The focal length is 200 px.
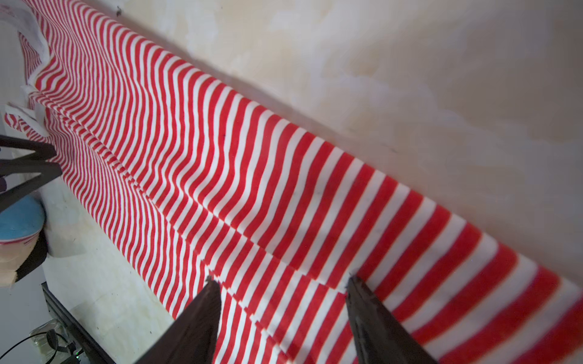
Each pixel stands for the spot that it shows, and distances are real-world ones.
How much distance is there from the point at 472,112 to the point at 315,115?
0.056 metres

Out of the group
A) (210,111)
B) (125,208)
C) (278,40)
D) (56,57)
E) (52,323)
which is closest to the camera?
(278,40)

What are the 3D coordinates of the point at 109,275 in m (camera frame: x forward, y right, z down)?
(0.269, -0.232, 0.122)

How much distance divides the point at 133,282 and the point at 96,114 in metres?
0.173

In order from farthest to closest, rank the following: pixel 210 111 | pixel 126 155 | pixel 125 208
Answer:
pixel 125 208 → pixel 126 155 → pixel 210 111

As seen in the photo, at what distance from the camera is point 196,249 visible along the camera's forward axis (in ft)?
0.467

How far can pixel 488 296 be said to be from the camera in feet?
0.239

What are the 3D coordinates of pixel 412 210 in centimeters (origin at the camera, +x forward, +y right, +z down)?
(8.1, 5.1, 1.3)

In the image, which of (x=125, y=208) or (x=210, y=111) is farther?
(x=125, y=208)

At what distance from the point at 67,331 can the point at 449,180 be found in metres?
0.678

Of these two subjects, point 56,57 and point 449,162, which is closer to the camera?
point 449,162

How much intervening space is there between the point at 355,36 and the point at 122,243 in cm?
26.5

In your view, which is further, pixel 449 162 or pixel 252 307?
pixel 252 307

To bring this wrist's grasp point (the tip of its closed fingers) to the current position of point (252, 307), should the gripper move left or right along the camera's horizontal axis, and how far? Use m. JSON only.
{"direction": "left", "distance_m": 0.021}

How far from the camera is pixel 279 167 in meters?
0.106

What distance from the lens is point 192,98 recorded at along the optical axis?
0.124m

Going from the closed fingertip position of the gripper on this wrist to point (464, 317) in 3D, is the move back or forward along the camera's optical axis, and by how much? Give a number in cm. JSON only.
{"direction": "back", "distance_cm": 1.9}

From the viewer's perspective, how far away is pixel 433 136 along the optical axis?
0.075 metres

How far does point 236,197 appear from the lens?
0.123m

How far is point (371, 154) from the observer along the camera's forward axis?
86 millimetres

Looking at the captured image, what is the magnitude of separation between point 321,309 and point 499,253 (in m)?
0.077

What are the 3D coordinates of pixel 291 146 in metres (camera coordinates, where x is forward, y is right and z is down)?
(0.101, 0.003, -0.014)

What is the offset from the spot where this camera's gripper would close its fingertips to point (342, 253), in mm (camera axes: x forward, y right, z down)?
(2, 26, -17)

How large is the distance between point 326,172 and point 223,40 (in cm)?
8.9

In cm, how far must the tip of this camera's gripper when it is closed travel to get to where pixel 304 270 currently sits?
1.6

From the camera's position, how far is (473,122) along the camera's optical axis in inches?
2.71

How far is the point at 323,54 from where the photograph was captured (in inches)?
3.51
